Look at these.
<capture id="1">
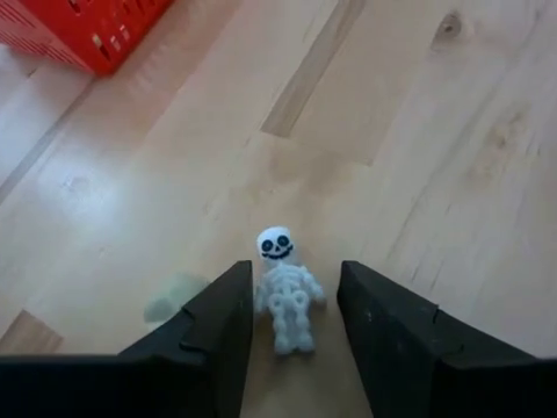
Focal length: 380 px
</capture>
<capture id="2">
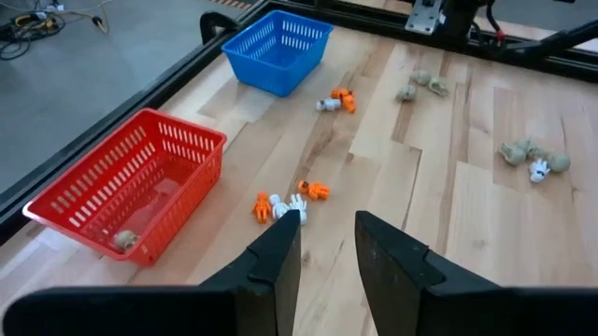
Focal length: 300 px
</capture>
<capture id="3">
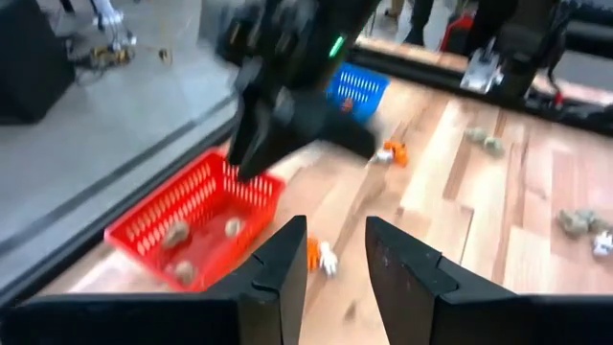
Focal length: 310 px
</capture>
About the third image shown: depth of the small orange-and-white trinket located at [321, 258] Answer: 33.3 cm.
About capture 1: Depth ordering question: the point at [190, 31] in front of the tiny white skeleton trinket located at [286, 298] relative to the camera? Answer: Nope.
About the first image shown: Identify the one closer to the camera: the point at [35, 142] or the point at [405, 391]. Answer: The point at [405, 391].
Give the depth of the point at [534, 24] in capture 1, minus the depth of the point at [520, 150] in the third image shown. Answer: -36.4 cm.
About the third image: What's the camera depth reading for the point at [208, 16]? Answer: 20.8 cm.
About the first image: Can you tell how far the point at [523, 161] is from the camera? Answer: 10.2 cm.
